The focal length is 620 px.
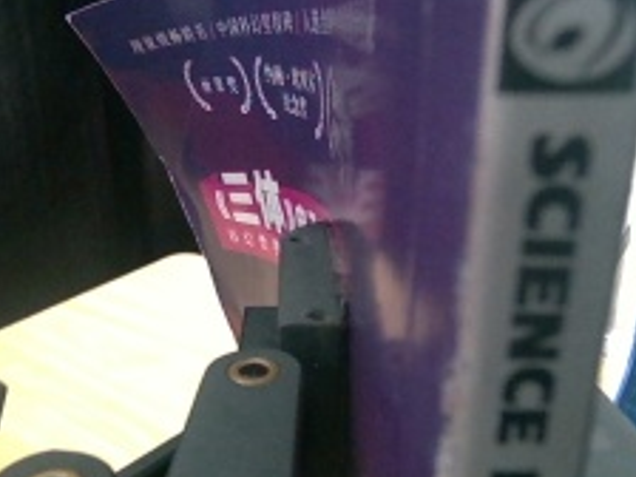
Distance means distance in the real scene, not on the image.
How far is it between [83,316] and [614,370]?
1.564 ft

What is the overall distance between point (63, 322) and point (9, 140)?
2.727ft

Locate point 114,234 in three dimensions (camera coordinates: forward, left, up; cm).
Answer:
(155.6, 51.7, 1.1)

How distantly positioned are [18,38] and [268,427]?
138.9 cm

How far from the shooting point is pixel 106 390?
479 millimetres

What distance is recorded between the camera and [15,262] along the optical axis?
1.32 metres

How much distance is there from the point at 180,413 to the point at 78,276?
3.748 ft

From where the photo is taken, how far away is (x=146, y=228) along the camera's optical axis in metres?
1.64

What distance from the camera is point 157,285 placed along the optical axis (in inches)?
26.14

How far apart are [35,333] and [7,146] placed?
83.6 cm

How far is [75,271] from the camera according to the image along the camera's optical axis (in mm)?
1471

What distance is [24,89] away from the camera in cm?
127.1

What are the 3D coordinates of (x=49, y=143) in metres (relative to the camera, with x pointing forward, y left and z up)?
(1.347, 0.594, 0.211)

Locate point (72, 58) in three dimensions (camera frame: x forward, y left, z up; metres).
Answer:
(1.355, 0.547, 0.402)

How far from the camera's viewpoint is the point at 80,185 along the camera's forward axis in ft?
4.73

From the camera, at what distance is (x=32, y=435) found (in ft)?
1.40

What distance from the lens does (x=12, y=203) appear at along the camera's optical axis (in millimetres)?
1297
